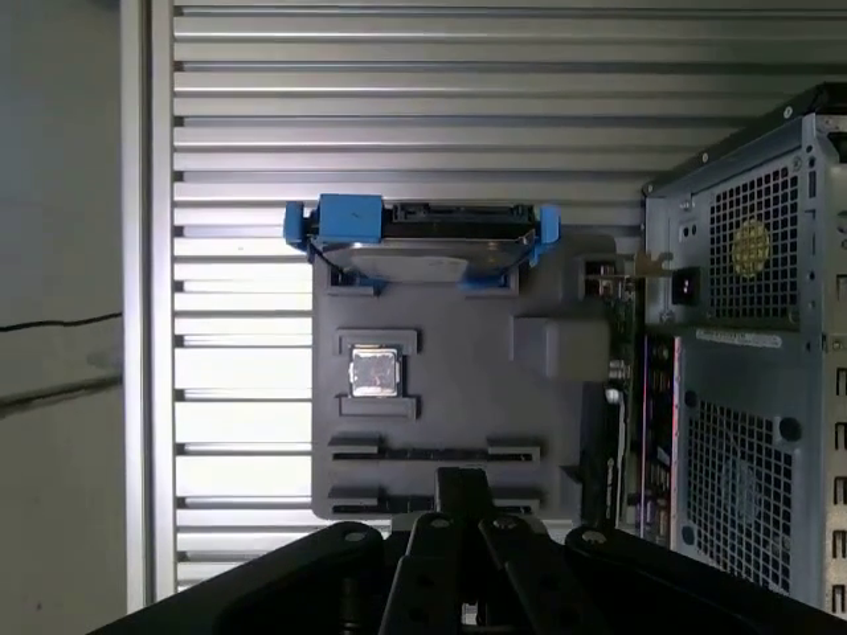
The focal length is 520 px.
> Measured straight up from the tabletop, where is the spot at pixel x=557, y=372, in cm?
It's 14.2 cm up.
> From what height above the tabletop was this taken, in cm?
The camera is at 37.7 cm.
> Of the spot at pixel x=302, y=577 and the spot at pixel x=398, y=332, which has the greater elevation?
It's the spot at pixel x=302, y=577.
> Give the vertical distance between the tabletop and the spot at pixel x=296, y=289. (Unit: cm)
It's 0.0 cm up.
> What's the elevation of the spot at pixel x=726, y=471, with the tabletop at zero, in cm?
Its height is 10.5 cm.
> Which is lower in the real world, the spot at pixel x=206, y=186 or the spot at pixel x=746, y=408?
The spot at pixel x=206, y=186 is lower.
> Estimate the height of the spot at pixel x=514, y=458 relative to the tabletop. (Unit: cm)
It's 2.6 cm up.
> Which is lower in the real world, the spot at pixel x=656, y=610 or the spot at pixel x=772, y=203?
The spot at pixel x=772, y=203 is lower.
